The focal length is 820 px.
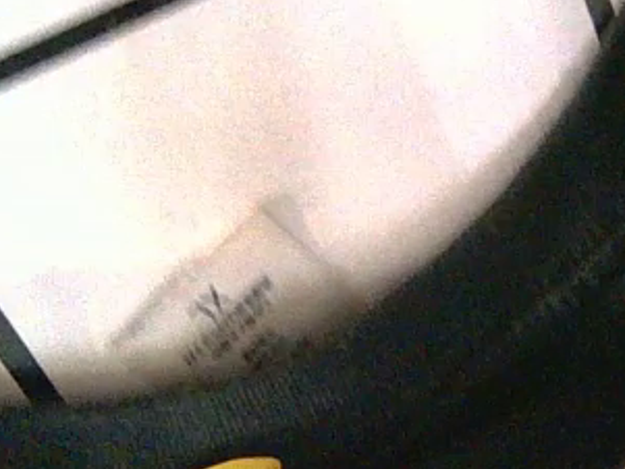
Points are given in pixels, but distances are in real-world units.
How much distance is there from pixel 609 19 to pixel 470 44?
0.023 meters

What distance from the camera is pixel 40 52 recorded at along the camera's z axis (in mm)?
114

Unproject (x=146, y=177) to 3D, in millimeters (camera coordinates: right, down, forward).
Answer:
(-23, -8, 120)

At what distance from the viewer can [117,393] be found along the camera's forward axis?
5.07 inches

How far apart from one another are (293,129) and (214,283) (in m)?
0.026

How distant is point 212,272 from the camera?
125mm

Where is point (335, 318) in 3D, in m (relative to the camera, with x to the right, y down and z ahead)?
(0.004, 0.013, 0.130)

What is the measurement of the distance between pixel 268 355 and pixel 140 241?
0.086 ft

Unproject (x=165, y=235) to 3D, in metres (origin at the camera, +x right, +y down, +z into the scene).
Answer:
(-0.021, 0.000, 0.123)

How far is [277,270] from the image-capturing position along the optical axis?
0.415 ft

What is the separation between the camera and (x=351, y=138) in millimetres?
122

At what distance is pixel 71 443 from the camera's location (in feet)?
0.411

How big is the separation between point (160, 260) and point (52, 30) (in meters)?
0.035

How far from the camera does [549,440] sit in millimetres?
132

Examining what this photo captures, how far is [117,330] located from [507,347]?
0.059m

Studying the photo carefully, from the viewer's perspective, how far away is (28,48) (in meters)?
0.114

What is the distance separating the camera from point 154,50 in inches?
4.54

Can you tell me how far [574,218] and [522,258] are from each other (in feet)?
0.035
